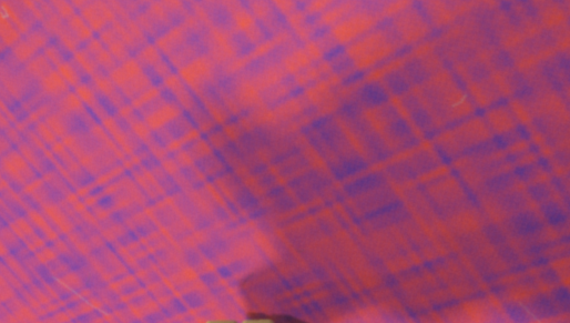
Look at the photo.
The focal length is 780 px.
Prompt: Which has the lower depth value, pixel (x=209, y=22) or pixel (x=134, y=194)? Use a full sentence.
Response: The nearer to the camera, of pixel (x=209, y=22) and pixel (x=134, y=194), is pixel (x=209, y=22).

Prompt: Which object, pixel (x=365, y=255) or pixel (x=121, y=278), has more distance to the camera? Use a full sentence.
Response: Measured from the camera, the farther of pixel (x=365, y=255) and pixel (x=121, y=278) is pixel (x=121, y=278).

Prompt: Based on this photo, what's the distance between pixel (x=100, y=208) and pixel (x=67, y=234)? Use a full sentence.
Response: A string stretched from pixel (x=100, y=208) to pixel (x=67, y=234) would measure 0.014 m.

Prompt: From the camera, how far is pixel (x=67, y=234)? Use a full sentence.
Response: In this image, the depth of pixel (x=67, y=234) is roughly 0.166 m.

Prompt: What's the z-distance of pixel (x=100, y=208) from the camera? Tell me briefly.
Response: The camera's distance to pixel (x=100, y=208) comes out to 0.158 m.

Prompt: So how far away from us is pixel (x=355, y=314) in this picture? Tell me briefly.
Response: The depth of pixel (x=355, y=314) is 0.150 m.

